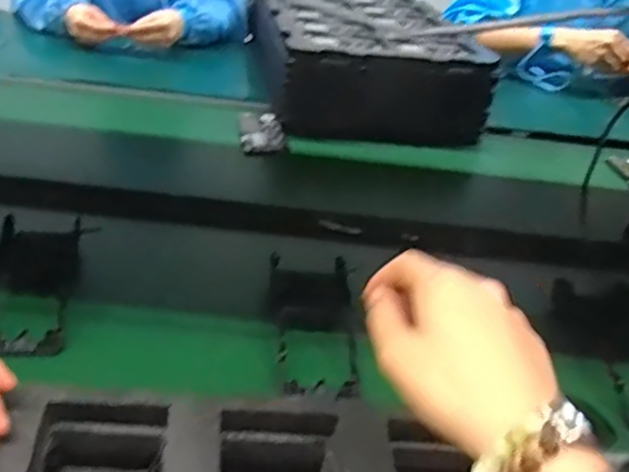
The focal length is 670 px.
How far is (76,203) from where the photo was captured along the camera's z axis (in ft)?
2.550

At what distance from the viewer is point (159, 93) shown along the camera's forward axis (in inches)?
43.41

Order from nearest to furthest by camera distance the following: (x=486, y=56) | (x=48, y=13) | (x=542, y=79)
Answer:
(x=486, y=56), (x=48, y=13), (x=542, y=79)

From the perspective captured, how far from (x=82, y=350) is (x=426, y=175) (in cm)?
62.4

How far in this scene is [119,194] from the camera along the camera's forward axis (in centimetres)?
78.4

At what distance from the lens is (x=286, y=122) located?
1025 millimetres

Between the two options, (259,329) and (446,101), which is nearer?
(259,329)

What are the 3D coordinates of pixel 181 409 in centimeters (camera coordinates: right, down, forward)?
(-9.0, 11.7, 44.3)

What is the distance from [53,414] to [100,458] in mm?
57

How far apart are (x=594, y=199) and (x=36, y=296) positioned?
67.8cm

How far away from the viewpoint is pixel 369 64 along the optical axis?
0.997m

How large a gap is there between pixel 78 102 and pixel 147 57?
0.224 metres

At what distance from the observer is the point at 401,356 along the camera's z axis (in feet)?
1.113

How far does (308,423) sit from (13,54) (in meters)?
0.983

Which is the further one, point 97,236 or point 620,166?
point 620,166

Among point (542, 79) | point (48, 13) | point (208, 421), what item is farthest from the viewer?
point (542, 79)

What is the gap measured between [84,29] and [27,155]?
357 millimetres

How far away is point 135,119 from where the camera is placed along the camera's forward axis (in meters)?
1.109

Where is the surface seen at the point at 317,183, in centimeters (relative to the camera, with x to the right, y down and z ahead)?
(0.3, -7.9, 99.8)

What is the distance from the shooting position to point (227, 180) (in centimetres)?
95.8

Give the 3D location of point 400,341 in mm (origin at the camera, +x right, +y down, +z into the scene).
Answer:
(43, 53, 346)

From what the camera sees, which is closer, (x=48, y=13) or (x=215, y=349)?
(x=215, y=349)

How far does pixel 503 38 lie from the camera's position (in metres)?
1.307
